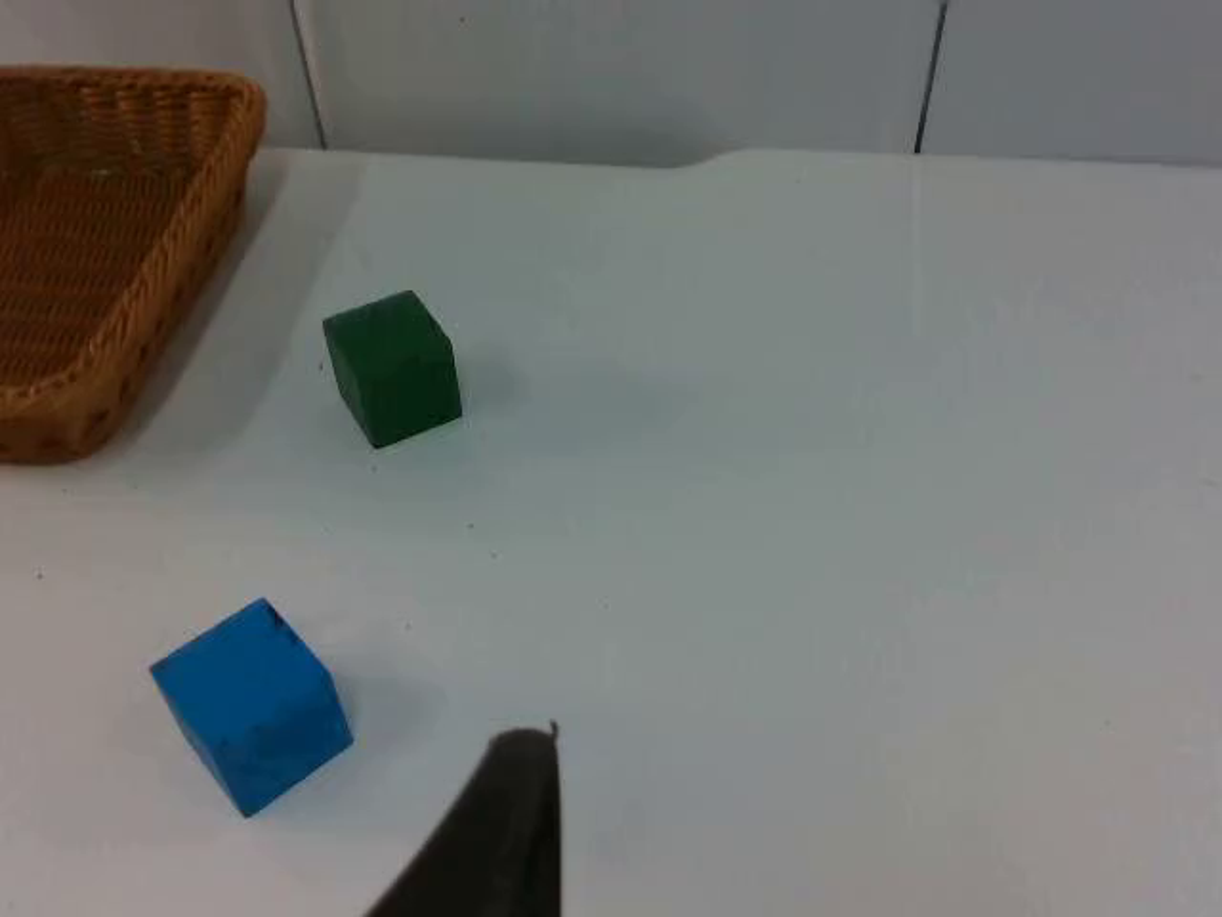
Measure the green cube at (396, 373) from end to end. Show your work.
Actual span ≈ 6.7 cm
Edge pixels: (373, 302), (416, 432)
Span in the image = √((416 − 373)² + (432 − 302)²) = 137 px
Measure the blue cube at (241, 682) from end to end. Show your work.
Actual span ≈ 6.7 cm
Edge pixels: (205, 632), (307, 775)
Span in the image = √((307 − 205)² + (775 − 632)²) = 176 px
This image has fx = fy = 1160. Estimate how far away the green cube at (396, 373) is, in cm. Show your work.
Depth = focal length × actual span / span in the image = 1160 × 6.7 / 137 = 56.7 cm
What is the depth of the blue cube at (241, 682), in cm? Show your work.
Depth = focal length × actual span / span in the image = 1160 × 6.7 / 176 = 44.2 cm
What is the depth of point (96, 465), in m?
0.576
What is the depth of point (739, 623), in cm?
50.0
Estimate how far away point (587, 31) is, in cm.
71.8
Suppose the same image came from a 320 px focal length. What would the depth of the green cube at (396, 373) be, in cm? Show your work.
Depth = focal length × actual span / span in the image = 320 × 6.7 / 137 = 15.6 cm
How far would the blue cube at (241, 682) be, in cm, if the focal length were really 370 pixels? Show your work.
Depth = focal length × actual span / span in the image = 370 × 6.7 / 176 = 14.1 cm
